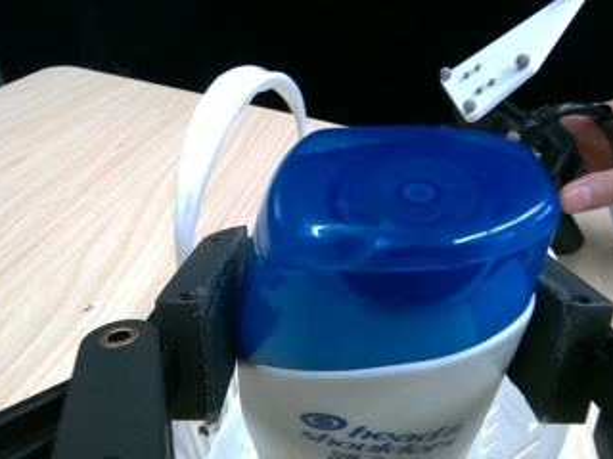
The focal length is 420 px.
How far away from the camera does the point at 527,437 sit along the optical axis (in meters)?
0.20

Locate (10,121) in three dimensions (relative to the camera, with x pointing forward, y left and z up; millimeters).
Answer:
(384, 266, 97)

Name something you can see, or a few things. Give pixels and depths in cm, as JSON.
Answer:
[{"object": "blue cap", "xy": [399, 238], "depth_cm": 6.2}]

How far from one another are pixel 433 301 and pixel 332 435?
3.5cm

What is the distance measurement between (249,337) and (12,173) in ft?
1.10

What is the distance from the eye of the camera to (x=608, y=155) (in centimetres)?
24.9

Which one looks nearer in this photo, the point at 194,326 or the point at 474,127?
the point at 194,326

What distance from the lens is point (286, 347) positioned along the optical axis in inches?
2.90

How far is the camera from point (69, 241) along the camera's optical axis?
0.28 metres

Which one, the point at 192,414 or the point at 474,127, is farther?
the point at 474,127

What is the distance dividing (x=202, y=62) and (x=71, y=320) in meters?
1.04

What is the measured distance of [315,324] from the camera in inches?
2.73

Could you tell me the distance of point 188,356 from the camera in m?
0.07

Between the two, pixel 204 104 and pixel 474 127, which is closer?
pixel 204 104

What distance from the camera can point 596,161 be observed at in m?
0.26

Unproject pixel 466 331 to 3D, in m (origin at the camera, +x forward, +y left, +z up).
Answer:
(0.069, -0.027, -0.017)

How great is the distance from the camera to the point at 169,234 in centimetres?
29.0
